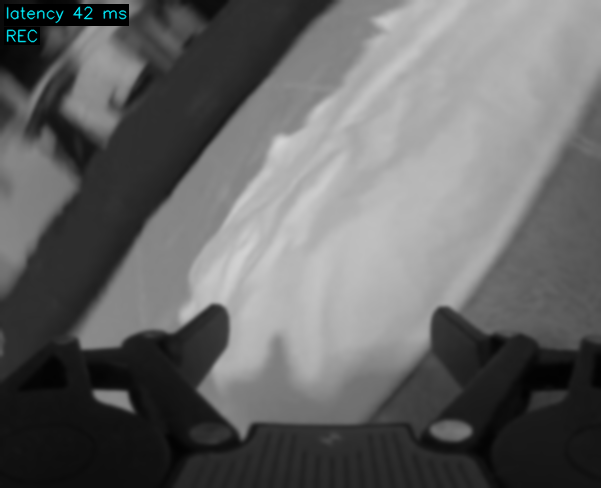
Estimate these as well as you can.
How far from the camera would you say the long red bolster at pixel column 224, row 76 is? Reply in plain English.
The depth is 62.8 cm.
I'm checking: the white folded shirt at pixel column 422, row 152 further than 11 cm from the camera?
Yes
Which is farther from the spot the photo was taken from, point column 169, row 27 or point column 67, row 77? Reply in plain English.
The more distant is point column 169, row 27.
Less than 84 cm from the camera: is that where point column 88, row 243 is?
Yes
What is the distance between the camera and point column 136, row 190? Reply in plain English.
Roughly 62.7 cm from the viewpoint.
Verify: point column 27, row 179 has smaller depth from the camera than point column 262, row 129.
No
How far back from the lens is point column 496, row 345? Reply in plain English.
Estimated at 9.5 cm.
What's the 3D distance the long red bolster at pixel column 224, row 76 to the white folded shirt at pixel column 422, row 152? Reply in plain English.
roughly 50.3 cm
